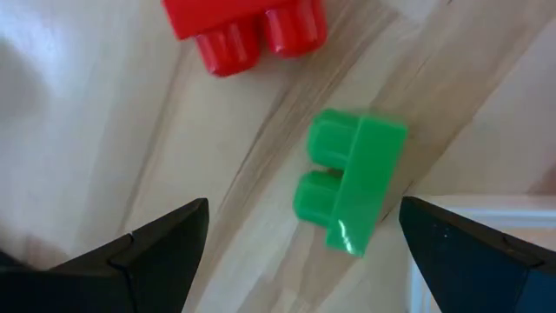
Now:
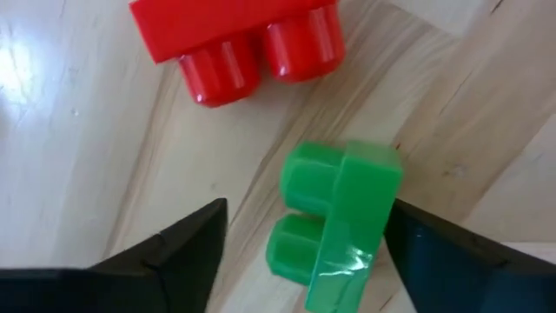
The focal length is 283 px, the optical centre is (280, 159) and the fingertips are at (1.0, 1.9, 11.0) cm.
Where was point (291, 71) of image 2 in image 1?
[284, 48]
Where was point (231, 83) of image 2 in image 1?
[237, 58]
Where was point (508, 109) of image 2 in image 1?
[462, 83]
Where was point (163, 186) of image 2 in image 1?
[178, 148]
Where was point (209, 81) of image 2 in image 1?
[220, 56]
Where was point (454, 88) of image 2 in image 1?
[419, 64]
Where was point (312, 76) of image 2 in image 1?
[301, 52]
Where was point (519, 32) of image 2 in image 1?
[469, 20]
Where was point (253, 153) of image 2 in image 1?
[254, 117]
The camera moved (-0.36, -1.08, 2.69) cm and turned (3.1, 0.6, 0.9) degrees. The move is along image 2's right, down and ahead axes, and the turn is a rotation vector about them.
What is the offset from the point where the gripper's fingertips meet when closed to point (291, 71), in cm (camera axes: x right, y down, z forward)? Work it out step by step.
Match in image 1: (284, 48)
Lens distortion: small
Corrected for the turn = (284, 48) rotated by (-3.1, -0.6, -0.9) degrees = (279, 65)
Disparity in x = 279 - 291 = -12 px
Pixels from centre = 279 - 280 = -1 px
Depth = (focal length · move right - pixels from centre · move ahead) / disparity = (283 · (-0.36) - (-1) · 2.69) / (-12) = (-101.88 - (-2.69)) / (-12) = -99.19 / (-12) = 8.3 cm
Right of the camera = (x - centre x) · depth / focal length = (291 - 280) · 8.3 / 283 = 0.3 cm
Down from the camera = (y - centre y) · depth / focal length = (71 - 159) · 8.3 / 283 = -2.6 cm
From the fingertips = (right, down, depth) - fingertips = (0.3, -2.6, 8.3) - (1.0, 1.9, 11.0) = (-0.7, -4.5, -2.7) cm
Would closing now pinch that exact spot? no
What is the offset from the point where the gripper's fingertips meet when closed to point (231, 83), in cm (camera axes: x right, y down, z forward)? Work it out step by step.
Match in image 1: (237, 58)
Lens distortion: small
Corrected for the turn = (237, 58) rotated by (-3.1, -0.6, -0.9) degrees = (233, 75)
Disparity in y = 75 - 83 = -8 px, too small to triangulate
Estimated depth ≈ 9.6 cm
Right of the camera = (x - centre x) · depth / focal length = (231 - 280) · 9.6 / 283 = -1.7 cm
Down from the camera = (y - centre y) · depth / focal length = (83 - 159) · 9.6 / 283 = -2.6 cm
From the fingertips = (right, down, depth) - fingertips = (-1.7, -2.6, 9.6) - (1.0, 1.9, 11.0) = (-2.7, -4.5, -1.4) cm
Would closing now pinch that exact spot? no
